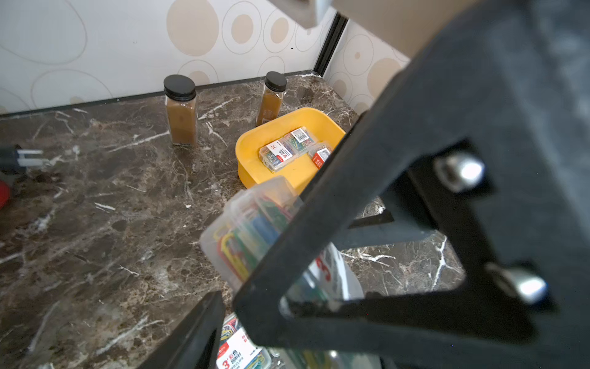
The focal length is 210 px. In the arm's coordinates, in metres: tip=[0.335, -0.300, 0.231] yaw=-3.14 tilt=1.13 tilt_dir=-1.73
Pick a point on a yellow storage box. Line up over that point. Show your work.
Yellow storage box: pixel (251, 144)
Spot straight below the gripper: (236, 329)
Error right in the picture ~ -0.019 m, ignoring height (the point only appears right of the landing spot because of the viewpoint)
Error up in the picture ~ 0.265 m
Picture right, in the arm's axes = (cos(yaw), sin(yaw)) = (cos(-3.14), sin(-3.14)) = (-1.000, -0.002)
Picture up, in the arm's axes = (-sin(yaw), cos(yaw)) = (0.002, -1.000)
Move = error right * picture right + error up * picture up = -0.019 * (-1.000, -0.002) + 0.265 * (0.002, -1.000) = (0.020, -0.265) m
Target = tip + move = (0.335, -0.300) + (0.020, -0.265) = (0.355, -0.565) m
Distance to move = sqrt(0.020**2 + (-0.265)**2) = 0.266 m
Already lined up (within 0.02 m)? 0.266 >= 0.02, so no
